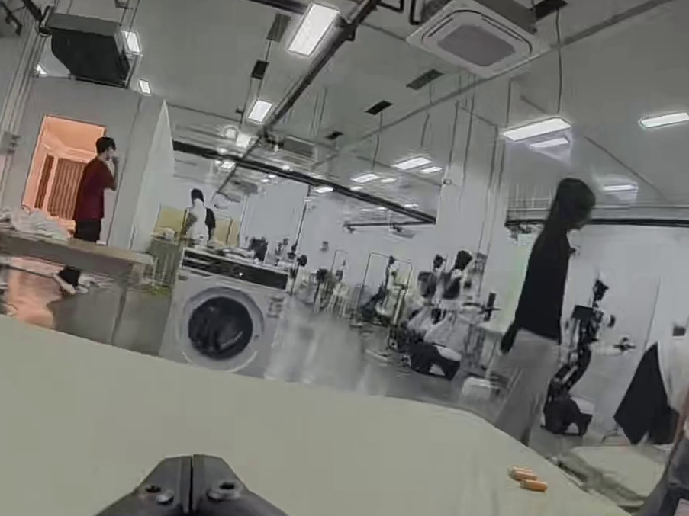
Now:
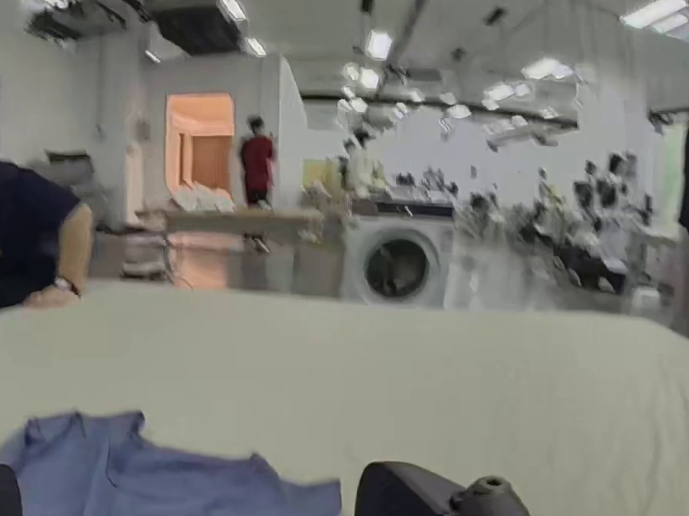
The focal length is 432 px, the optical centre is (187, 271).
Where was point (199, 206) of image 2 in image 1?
[34, 231]
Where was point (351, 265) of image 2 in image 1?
[174, 317]
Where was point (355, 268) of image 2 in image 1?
[178, 321]
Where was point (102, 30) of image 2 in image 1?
out of view
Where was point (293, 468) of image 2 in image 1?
out of view
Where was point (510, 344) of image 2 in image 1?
[306, 420]
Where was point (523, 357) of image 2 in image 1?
[316, 435]
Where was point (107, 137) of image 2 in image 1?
out of view
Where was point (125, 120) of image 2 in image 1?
out of view
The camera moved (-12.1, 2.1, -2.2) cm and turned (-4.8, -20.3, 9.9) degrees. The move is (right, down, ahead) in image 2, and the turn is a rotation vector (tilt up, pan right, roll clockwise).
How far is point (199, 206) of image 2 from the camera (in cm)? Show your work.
In image 1: (34, 231)
Lens distortion: too large to triangulate
Estimated depth ≈ 237.8 cm
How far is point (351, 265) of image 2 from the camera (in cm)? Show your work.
In image 1: (174, 317)
Lens distortion: too large to triangulate
Estimated depth ≈ 219.0 cm
